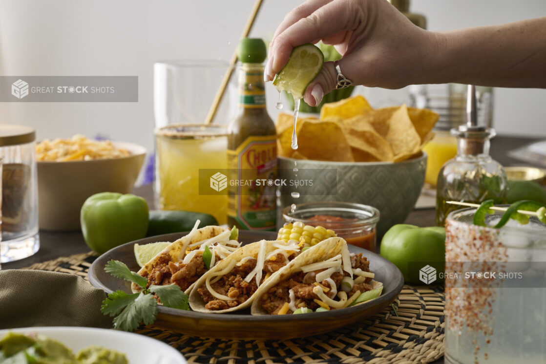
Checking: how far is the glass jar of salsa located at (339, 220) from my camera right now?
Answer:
833 mm
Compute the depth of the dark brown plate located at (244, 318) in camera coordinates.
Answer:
614 mm
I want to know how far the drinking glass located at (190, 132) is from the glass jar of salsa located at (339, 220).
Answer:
234 mm
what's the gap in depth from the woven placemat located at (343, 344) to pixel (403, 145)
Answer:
305 mm
